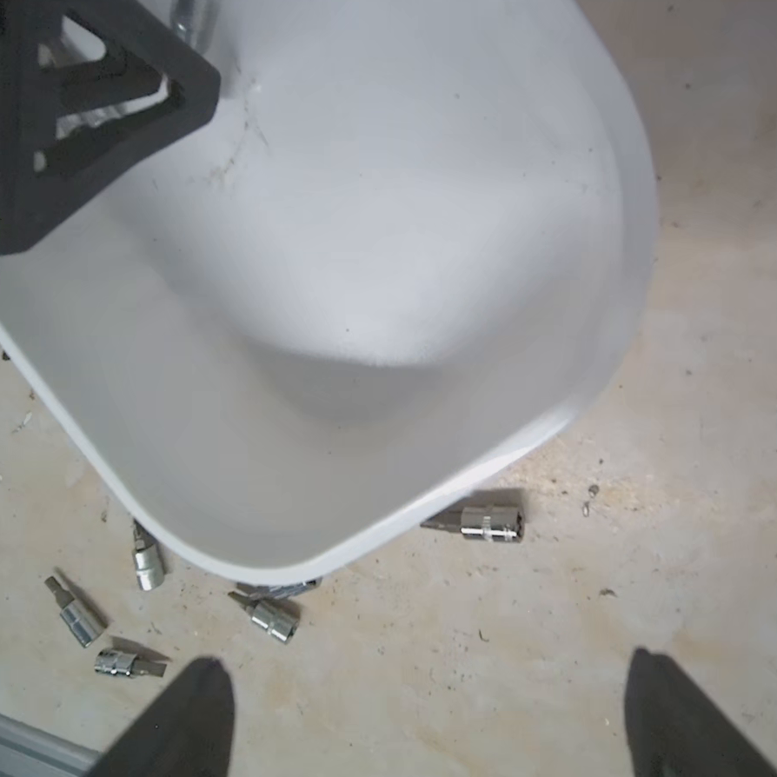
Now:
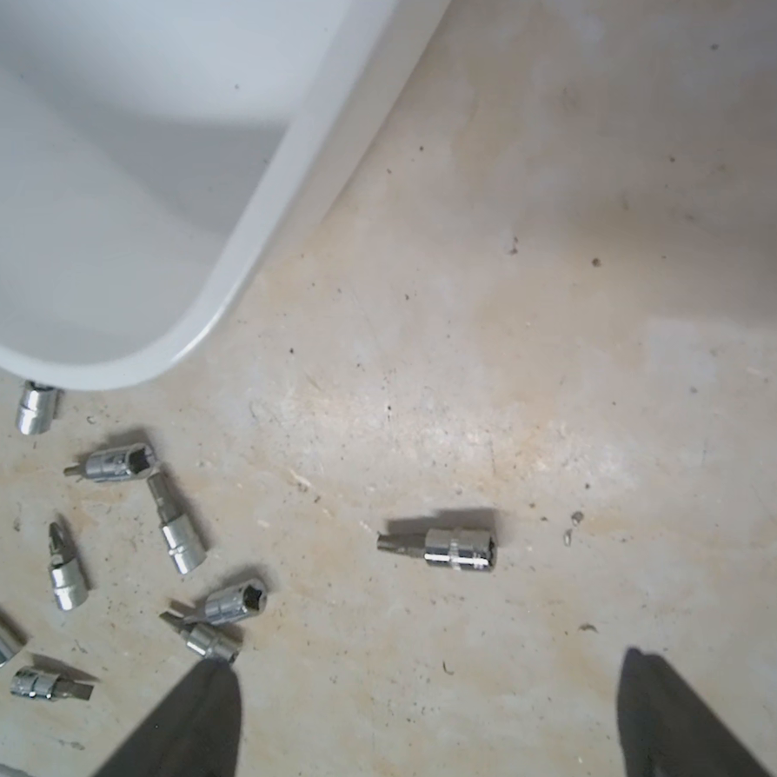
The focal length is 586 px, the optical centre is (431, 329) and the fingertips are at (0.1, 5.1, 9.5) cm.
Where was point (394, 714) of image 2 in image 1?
[436, 683]
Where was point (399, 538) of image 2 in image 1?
[438, 517]
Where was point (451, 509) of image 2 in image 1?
[483, 489]
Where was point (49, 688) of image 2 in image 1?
[128, 666]
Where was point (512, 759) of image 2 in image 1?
[544, 722]
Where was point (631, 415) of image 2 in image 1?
[636, 396]
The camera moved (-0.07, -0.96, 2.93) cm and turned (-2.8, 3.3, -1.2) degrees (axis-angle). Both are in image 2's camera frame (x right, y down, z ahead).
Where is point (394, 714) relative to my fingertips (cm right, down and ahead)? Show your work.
In image 1: (436, 683)
Lens distortion: small
Without the rotation = (436, 683) rotated by (2.8, -3.3, 1.2) degrees = (396, 645)
Shift in y = 645 − 714 = -69 px
Pixels from centre = 645 − 329 = 316 px
Depth = (focal length × move down − pixels from centre × move ahead) / shift = (586 × (-0.96) − 316 × 2.93) / (-69) = (-562.56 − 925.88) / (-69) = -1488.44 / (-69) = 21.6 cm
Right of the camera ≈ -1.4 cm
Down from the camera ≈ 13.2 cm
Offset = (right, down, depth) − fingertips = (-1.4, 13.2, 21.6) − (0.1, 5.1, 9.5) = (-1.5, 8.1, 12.1) cm
Between the fingers? no
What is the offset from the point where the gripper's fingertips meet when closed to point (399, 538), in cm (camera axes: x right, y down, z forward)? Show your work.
In image 1: (438, 517)
Lens distortion: small
Without the rotation = (438, 517) rotated by (2.8, -3.3, 1.2) degrees = (401, 486)
Shift in y = 486 − 538 = -52 px
Pixels from centre = 486 − 329 = 157 px
Depth = (focal length × move down − pixels from centre × move ahead) / shift = (586 × (-0.96) − 157 × 2.93) / (-52) = (-562.56 − 460.01) / (-52) = -1022.57 / (-52) = 19.7 cm
Right of the camera ≈ -1.1 cm
Down from the camera ≈ 6.5 cm
Offset = (right, down, depth) − fingertips = (-1.1, 6.5, 19.7) − (0.1, 5.1, 9.5) = (-1.2, 1.4, 10.2) cm
Between the fingers? no
